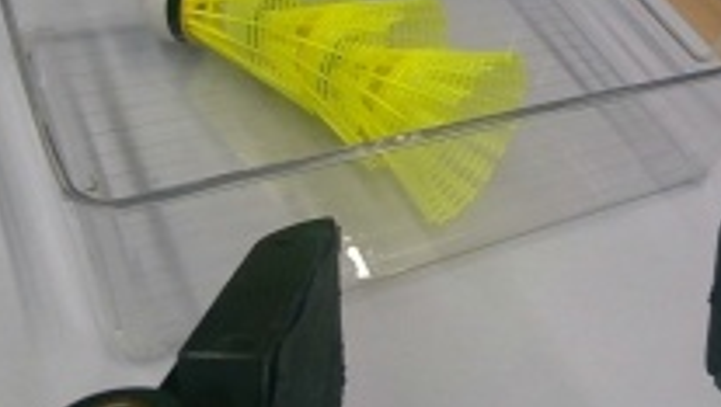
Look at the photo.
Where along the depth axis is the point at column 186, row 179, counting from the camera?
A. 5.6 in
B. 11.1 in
B
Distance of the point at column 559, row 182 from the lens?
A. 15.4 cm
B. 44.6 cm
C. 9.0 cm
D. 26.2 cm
D
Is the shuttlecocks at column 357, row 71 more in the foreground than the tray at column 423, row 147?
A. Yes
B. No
B
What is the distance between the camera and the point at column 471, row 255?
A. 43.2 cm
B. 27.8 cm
B
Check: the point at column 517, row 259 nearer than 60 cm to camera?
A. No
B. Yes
B
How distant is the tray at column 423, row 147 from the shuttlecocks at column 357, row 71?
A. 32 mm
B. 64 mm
B
